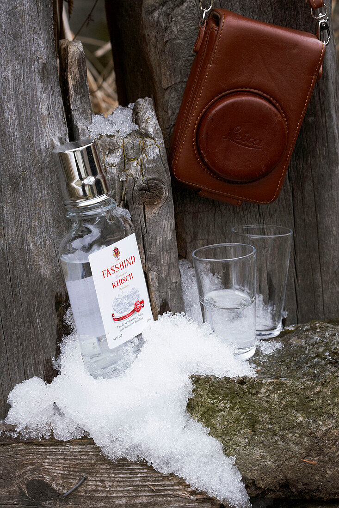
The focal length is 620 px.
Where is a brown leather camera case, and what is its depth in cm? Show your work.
Location: (243, 107)
Endpoints: (216, 197), (268, 24)
Apparent span = sqrt((268 - 216)^2 + (197 - 24)^2) = 181 px
Physical span ≈ 12.5 cm
Distance = focal length * physical span / apparent span = 620 * 12.5 / 181 = 42.8 cm
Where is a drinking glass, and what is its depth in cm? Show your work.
Location: (228, 293)
Endpoints: (218, 244), (242, 358)
Apparent span = sqrt((242 - 218)^2 + (358 - 244)^2) = 116 px
Physical span ≈ 8.1 cm
Distance = focal length * physical span / apparent span = 620 * 8.1 / 116 = 43.3 cm
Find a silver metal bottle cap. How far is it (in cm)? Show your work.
Location: (81, 173)
Endpoints: (73, 141), (89, 203)
Apparent span = sqrt((89 - 73)^2 + (203 - 141)^2) = 64 px
Physical span ≈ 4.0 cm
Distance = focal length * physical span / apparent span = 620 * 4.0 / 64 = 38.8 cm
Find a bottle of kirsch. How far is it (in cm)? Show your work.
Location: (100, 264)
Endpoints: (80, 141), (118, 370)
Apparent span = sqrt((118 - 80)^2 + (370 - 141)^2) = 232 px
Physical span ≈ 15.1 cm
Distance = focal length * physical span / apparent span = 620 * 15.1 / 232 = 40.4 cm
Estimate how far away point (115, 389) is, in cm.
40.1
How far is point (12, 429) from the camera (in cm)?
41.3
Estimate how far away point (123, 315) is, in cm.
40.9
